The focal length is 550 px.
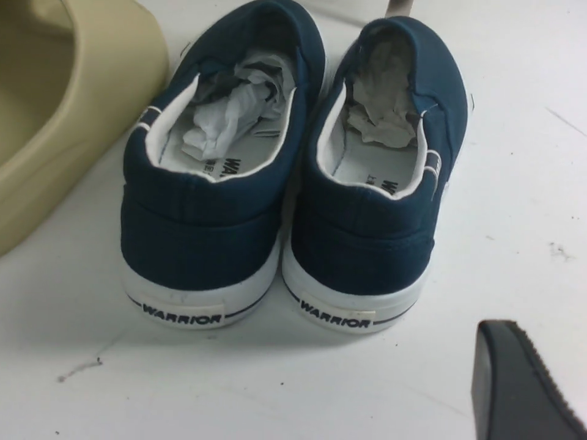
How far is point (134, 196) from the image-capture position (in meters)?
0.209

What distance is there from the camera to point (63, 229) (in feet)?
0.902

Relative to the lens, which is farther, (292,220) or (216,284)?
(292,220)

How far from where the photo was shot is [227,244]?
8.52 inches

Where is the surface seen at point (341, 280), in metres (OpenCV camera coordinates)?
(0.020, 0.025, 0.229)

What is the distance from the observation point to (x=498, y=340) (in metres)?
0.106

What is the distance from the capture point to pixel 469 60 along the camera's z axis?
0.467 m

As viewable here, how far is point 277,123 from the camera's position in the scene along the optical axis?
320mm

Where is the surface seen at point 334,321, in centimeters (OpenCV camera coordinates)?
(1.8, 4.5, 24.5)

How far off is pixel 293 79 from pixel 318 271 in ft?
0.366

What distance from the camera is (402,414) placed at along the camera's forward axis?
0.226 m

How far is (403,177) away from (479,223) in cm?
5.3

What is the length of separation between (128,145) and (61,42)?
0.171 m

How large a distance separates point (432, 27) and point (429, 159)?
1.001ft

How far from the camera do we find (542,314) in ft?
0.897

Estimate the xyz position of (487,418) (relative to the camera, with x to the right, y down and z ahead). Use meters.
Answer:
(0.030, 0.031, 0.084)

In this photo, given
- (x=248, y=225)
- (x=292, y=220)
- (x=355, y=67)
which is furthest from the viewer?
(x=355, y=67)

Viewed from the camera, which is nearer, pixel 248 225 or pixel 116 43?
pixel 248 225

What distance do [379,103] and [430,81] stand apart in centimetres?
3.5

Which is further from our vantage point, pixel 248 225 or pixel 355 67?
pixel 355 67

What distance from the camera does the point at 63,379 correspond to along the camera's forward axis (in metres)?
0.221

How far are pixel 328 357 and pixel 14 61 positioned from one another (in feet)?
0.822

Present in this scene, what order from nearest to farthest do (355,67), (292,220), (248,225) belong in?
(248,225) < (292,220) < (355,67)
